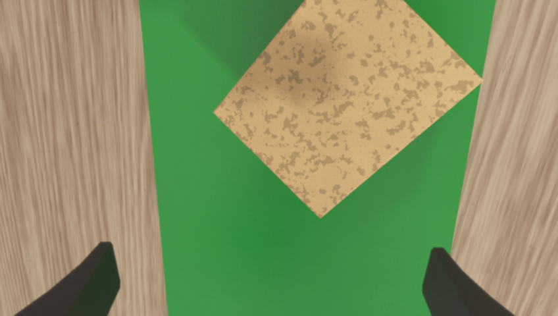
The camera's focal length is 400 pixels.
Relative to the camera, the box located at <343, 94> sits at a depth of 0.16 m.
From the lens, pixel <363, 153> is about 0.16 m away.
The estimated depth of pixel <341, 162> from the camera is 0.17 m.
